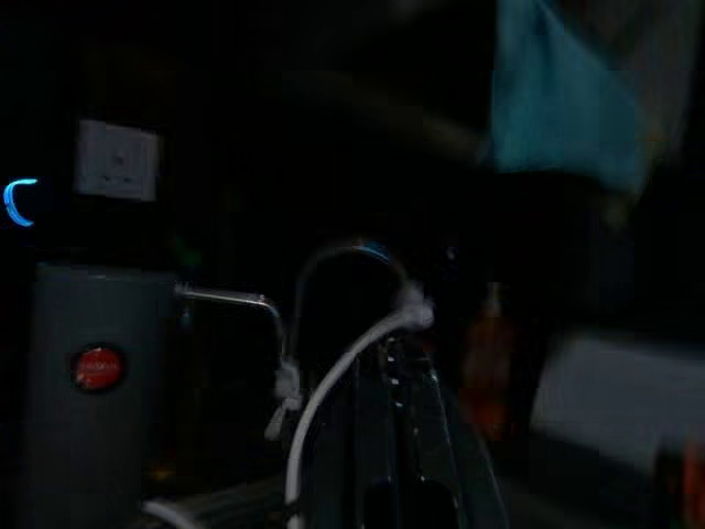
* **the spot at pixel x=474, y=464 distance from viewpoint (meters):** 0.07
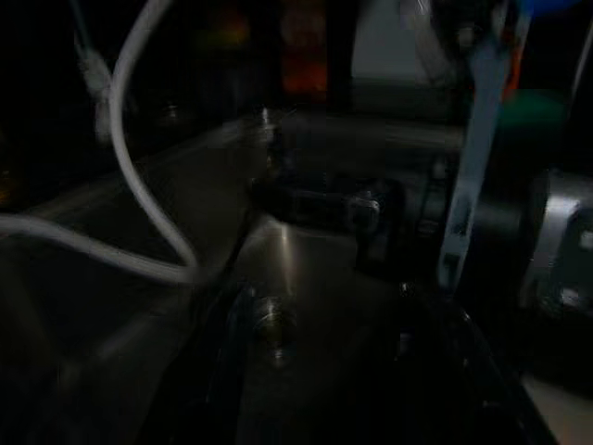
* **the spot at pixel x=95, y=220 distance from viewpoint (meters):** 0.40
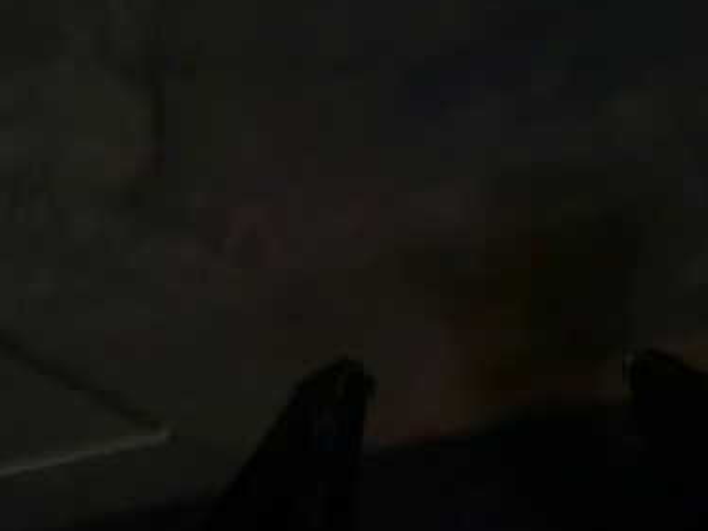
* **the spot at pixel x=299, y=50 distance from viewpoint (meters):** 0.13
